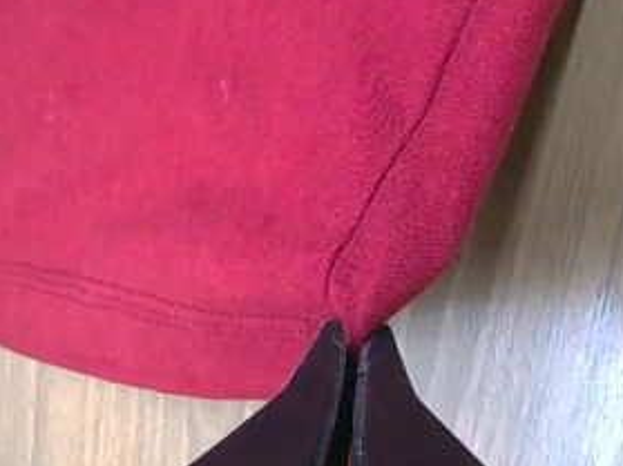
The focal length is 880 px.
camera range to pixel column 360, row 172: 23.0 cm
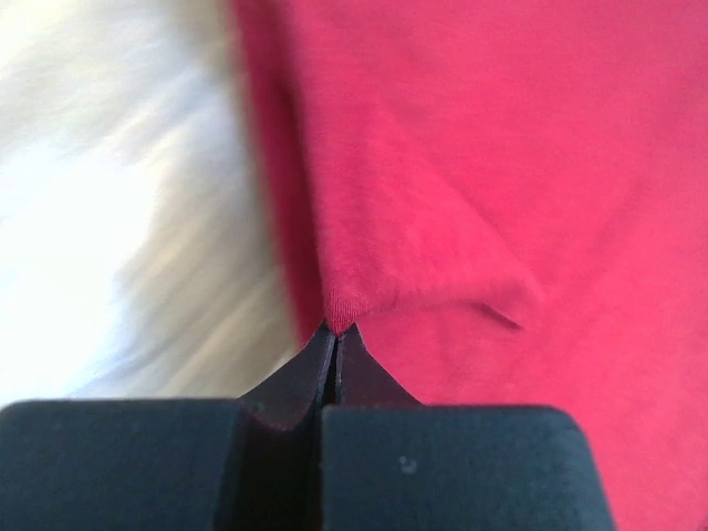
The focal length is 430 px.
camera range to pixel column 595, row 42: 19.3 cm
